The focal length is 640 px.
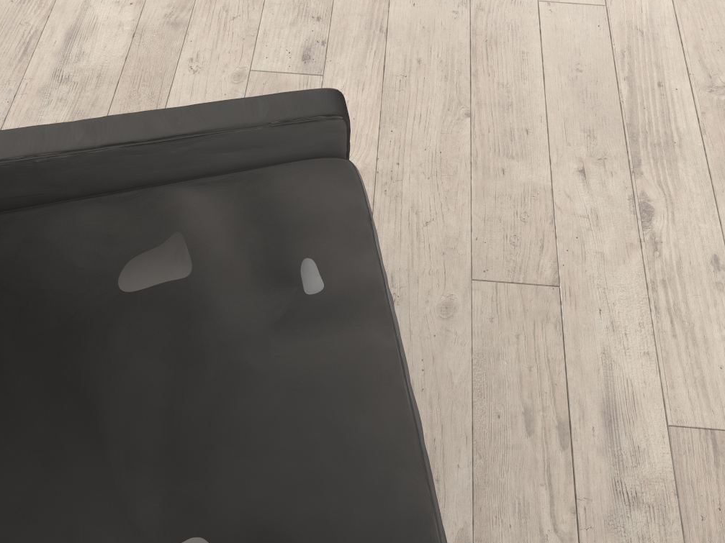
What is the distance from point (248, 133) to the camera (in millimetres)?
1057

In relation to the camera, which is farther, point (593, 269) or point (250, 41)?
point (250, 41)

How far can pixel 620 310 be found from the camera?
5.11 feet

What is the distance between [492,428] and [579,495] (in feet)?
0.73

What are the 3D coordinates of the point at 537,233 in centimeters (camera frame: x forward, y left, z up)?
(164, -45, 10)

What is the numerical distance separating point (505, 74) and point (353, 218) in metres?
1.03

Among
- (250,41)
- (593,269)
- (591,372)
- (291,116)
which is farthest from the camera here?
(250,41)

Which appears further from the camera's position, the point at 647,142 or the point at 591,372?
the point at 647,142

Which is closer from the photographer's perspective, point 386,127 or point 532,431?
point 532,431

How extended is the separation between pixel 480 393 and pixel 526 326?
200mm

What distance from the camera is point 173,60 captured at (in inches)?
72.7

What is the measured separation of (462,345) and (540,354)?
0.18 meters

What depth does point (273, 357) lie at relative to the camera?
95 centimetres

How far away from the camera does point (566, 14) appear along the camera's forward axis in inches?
76.9

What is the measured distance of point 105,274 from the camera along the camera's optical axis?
39.8 inches

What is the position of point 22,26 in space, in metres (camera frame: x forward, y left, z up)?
(1.89, 1.04, 0.75)

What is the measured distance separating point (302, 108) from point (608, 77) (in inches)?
46.8

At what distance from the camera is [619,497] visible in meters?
1.39

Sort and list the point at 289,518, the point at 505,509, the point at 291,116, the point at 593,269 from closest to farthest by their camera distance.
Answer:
the point at 289,518 < the point at 291,116 < the point at 505,509 < the point at 593,269

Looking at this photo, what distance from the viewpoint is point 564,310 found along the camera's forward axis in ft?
5.10

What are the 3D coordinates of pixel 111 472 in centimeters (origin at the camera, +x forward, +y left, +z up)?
(90, 34, -27)

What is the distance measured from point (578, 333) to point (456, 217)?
412mm

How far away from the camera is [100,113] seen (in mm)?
1763
